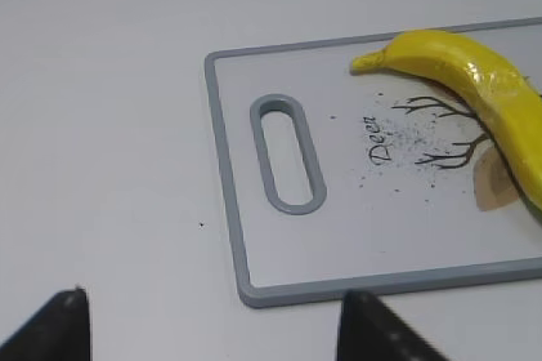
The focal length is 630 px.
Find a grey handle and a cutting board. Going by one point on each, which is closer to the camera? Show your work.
Grey handle: at (265, 105), depth ≈ 48.0 cm
Cutting board: at (413, 205), depth ≈ 41.3 cm
Comparison: 41.3 < 48.0
Closer to the camera: cutting board
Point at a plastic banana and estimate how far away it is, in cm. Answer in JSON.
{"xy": [451, 59], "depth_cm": 45.9}
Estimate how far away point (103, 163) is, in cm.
45.5
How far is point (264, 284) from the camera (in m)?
0.38
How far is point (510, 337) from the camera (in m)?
0.36
